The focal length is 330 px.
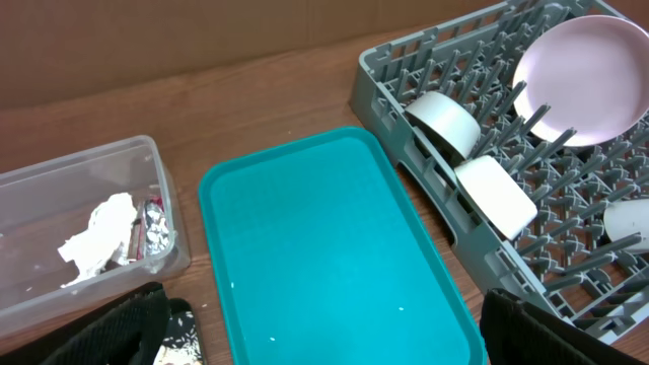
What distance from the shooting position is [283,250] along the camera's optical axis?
480 millimetres

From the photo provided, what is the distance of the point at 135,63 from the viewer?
0.603m

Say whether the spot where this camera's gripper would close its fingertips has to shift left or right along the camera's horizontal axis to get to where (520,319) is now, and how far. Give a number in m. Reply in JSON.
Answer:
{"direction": "right", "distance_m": 0.047}

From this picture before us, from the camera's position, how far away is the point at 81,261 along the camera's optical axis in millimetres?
440

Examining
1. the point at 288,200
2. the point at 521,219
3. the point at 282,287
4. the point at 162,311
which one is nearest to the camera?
the point at 162,311

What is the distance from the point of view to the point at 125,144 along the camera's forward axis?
448 mm

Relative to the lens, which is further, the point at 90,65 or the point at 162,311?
the point at 90,65

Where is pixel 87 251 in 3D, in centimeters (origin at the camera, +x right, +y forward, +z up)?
(-32.4, 44.4, -9.3)

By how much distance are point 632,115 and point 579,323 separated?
0.955 feet

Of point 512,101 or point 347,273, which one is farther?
point 512,101

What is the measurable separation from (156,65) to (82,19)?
12.7 centimetres

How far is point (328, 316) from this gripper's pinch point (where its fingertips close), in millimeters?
373

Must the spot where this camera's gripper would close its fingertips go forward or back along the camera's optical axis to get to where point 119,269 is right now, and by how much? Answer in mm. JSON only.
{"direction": "forward", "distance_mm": 279}

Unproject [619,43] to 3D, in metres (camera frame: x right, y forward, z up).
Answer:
(0.399, 0.444, 0.191)

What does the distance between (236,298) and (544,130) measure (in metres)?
0.548

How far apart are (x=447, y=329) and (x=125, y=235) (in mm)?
460

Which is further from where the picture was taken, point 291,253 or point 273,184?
point 273,184

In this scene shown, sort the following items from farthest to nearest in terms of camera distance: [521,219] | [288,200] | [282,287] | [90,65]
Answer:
[90,65], [288,200], [282,287], [521,219]

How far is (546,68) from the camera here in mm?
523

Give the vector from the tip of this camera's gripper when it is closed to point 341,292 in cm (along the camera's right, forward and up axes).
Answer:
(2.2, 35.9, -11.6)

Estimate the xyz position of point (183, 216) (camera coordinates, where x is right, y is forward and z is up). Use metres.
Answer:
(-0.219, 0.506, -0.050)

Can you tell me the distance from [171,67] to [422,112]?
48.3 cm

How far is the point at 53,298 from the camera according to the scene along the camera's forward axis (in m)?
0.367

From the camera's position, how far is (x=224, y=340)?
426 mm

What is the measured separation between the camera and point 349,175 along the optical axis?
1.771ft

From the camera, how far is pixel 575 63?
0.494 metres

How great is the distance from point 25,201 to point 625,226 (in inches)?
32.96
